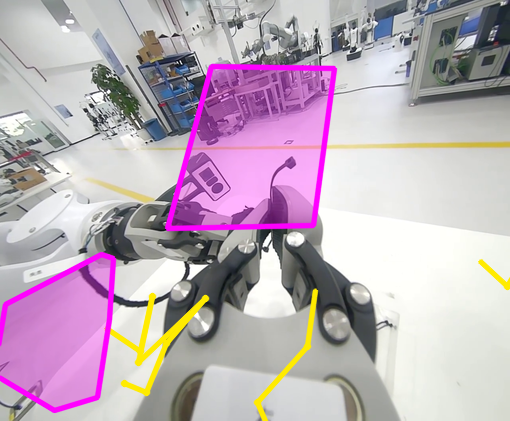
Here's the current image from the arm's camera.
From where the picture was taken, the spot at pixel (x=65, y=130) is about 4.8 metres away.
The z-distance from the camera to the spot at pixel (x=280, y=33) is 2.9 metres.
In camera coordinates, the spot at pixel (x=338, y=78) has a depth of 4.5 metres.
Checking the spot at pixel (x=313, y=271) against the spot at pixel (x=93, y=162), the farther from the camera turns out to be the spot at pixel (x=93, y=162).
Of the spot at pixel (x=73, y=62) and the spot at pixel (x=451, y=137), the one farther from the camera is the spot at pixel (x=73, y=62).
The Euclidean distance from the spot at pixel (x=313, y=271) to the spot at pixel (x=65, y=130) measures 7.5 metres.
